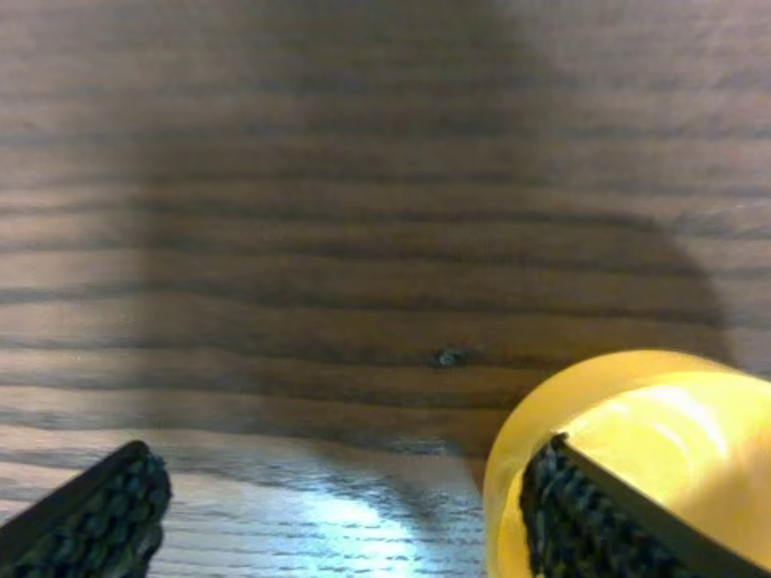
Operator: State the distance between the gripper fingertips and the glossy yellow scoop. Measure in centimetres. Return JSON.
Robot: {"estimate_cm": 8.3}
